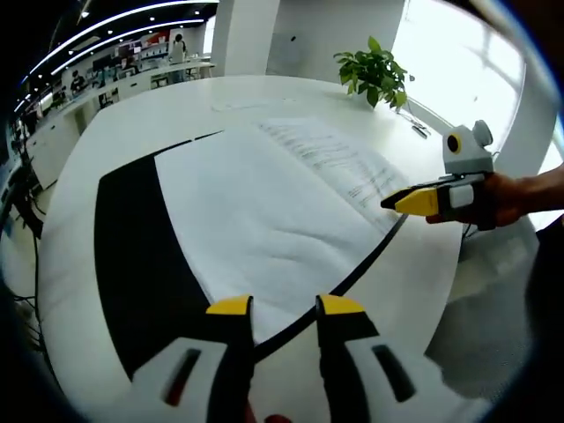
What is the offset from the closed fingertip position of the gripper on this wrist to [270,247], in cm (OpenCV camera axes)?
(-1.6, -2.6, 5.4)

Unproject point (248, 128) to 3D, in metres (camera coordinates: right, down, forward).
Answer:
(-0.067, -0.155, 0.316)

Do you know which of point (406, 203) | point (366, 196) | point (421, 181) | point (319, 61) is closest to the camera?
point (406, 203)

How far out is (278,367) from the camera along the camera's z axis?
0.105 m

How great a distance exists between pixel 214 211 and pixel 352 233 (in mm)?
150

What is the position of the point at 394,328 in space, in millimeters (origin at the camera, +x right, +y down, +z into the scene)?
(109, 115, 133)

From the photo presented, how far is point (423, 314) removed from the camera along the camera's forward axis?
5.60 inches

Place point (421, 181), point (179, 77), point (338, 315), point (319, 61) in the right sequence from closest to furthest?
point (338, 315)
point (421, 181)
point (319, 61)
point (179, 77)

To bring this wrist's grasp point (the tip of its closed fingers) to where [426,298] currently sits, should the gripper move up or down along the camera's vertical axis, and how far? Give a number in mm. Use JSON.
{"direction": "down", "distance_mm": 45}

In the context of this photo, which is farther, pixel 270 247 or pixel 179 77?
pixel 179 77

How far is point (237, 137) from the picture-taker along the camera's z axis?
0.289m

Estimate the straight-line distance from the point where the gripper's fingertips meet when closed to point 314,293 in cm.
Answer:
3.9

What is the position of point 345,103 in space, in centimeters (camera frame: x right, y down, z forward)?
(26.8, -47.1, 67.8)

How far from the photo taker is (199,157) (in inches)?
9.62

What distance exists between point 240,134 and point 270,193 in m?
0.154

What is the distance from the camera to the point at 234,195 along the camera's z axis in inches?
8.09

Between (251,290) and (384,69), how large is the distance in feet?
3.225

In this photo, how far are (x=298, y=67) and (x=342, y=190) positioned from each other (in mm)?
3242

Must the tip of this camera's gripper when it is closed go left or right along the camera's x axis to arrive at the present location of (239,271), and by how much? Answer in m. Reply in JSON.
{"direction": "left", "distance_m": 0.042}

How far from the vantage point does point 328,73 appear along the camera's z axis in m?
2.152

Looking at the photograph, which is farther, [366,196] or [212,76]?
[212,76]

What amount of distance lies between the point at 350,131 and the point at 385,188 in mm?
232

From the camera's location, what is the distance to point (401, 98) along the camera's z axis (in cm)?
65.9

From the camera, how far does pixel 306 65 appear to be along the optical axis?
2306mm

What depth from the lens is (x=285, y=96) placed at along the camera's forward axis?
0.561 m

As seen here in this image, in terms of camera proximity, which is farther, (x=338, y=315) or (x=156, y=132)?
(x=156, y=132)

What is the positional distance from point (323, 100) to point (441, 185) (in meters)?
0.617
